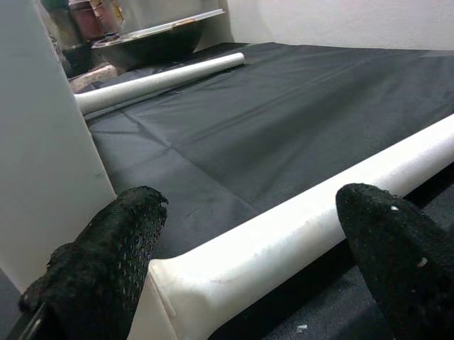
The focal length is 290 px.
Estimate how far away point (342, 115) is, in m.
0.349
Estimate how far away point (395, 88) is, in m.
0.386
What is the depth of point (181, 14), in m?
0.865
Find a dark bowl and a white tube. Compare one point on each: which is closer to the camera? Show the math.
Dark bowl: at (136, 45), depth ≈ 86.1 cm
White tube: at (93, 100), depth ≈ 58.0 cm
Depths: 58.0 < 86.1
Answer: white tube
